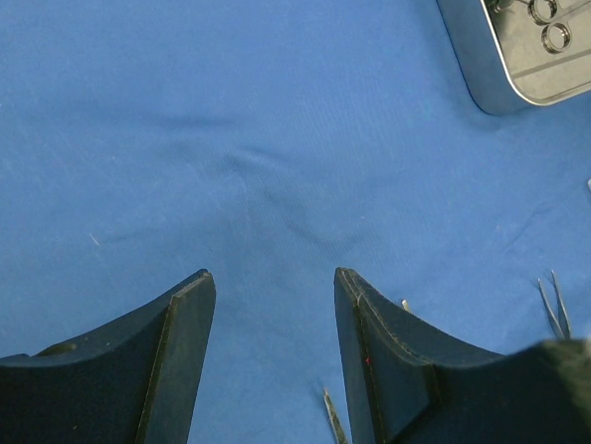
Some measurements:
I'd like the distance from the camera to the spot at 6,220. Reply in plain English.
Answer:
Somewhere near 22.4 cm.
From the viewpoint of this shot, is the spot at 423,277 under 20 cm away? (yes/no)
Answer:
No
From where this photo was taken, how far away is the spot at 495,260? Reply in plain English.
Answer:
Its depth is about 30.5 cm.
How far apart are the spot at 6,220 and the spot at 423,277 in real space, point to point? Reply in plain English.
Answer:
Looks like 27.4 cm.
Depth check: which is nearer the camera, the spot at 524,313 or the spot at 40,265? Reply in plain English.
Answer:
It's the spot at 40,265.
